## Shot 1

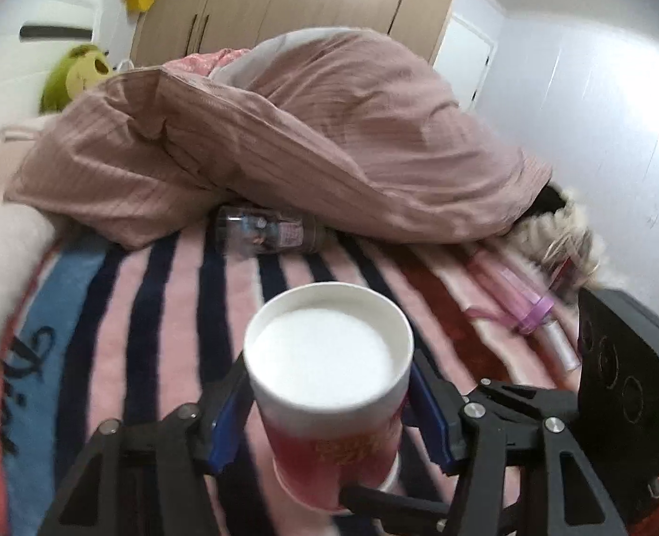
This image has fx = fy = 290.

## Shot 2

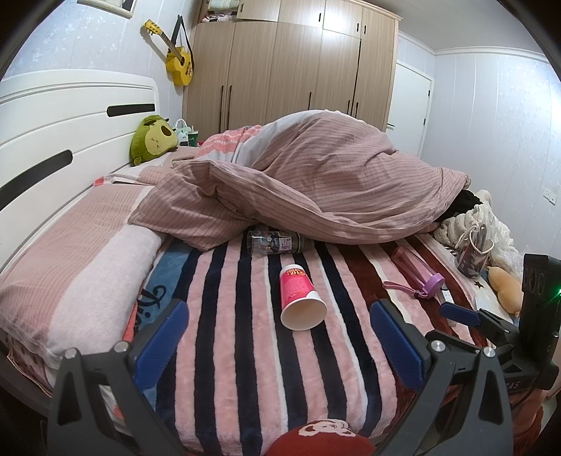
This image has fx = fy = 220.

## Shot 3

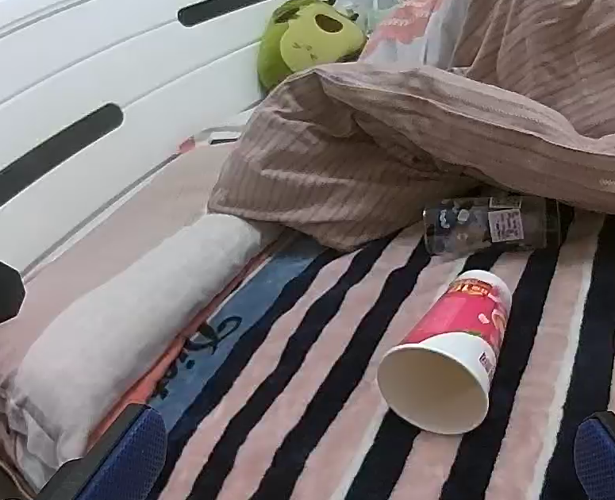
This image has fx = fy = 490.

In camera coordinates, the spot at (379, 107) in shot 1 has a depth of 421 mm.
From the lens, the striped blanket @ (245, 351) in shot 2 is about 321 mm away.
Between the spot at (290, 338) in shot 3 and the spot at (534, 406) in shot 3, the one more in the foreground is the spot at (534, 406) in shot 3.
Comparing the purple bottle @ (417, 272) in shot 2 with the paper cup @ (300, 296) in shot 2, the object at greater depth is the purple bottle.
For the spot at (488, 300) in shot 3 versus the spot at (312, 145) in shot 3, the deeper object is the spot at (312, 145) in shot 3.
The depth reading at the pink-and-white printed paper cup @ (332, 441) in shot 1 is 82 mm.
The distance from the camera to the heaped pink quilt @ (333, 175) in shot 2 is 581 mm.
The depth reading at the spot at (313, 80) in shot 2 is 1658 mm.
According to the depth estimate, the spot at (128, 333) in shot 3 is 491 mm from the camera.
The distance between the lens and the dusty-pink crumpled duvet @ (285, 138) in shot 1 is 309 mm.
